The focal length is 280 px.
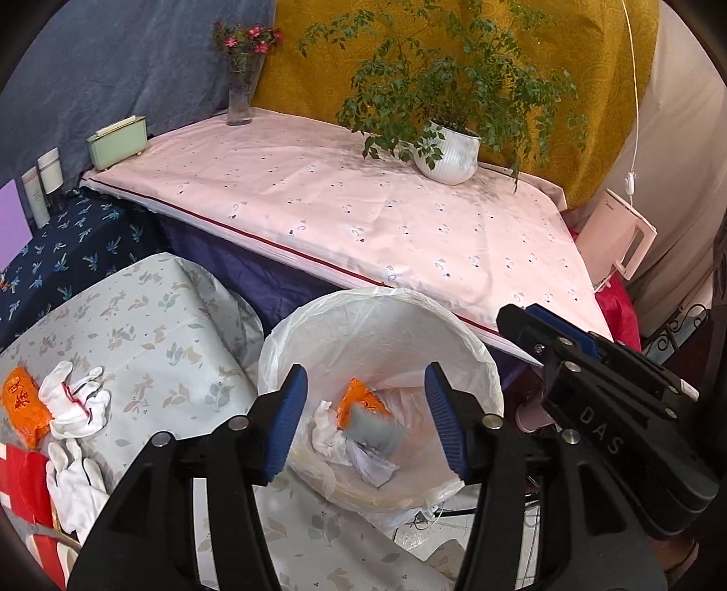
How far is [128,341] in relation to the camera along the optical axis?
9.45 inches

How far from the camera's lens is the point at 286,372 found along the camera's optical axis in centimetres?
26.6

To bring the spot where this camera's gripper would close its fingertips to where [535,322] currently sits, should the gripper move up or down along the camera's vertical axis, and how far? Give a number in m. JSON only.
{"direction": "up", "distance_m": 0.021}

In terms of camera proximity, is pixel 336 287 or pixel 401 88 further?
pixel 401 88

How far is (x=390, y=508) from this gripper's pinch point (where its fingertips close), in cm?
14.9

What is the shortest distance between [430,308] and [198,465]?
12.09 inches

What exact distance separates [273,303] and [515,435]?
0.703 meters

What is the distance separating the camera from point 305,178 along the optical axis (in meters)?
0.506

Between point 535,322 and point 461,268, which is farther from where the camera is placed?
point 461,268

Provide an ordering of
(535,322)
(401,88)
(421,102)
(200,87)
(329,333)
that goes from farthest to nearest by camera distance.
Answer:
(200,87) → (421,102) → (401,88) → (329,333) → (535,322)

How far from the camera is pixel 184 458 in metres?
0.060

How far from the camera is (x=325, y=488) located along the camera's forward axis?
0.184 m

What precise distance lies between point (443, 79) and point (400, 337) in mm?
500

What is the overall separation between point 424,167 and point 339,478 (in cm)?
63.2

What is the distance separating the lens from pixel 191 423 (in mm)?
205

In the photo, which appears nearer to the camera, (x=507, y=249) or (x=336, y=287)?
(x=336, y=287)

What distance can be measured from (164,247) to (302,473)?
756mm

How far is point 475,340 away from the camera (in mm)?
310

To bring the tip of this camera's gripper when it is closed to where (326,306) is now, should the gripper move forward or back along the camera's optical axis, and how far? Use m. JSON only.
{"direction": "forward", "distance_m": 0.188}

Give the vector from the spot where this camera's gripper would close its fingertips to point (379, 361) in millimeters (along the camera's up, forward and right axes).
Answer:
(-70, 300, 23)

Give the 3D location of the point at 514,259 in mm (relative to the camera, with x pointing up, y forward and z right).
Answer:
(62, 440, 264)

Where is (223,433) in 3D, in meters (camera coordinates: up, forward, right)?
(-0.041, 0.068, -0.042)

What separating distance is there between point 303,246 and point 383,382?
0.261m

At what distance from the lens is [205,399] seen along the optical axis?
22.5 cm

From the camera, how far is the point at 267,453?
0.221ft

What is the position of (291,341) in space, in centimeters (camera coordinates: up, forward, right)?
(-4.9, 28.3, -7.6)

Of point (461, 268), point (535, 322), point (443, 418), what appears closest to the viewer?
point (443, 418)
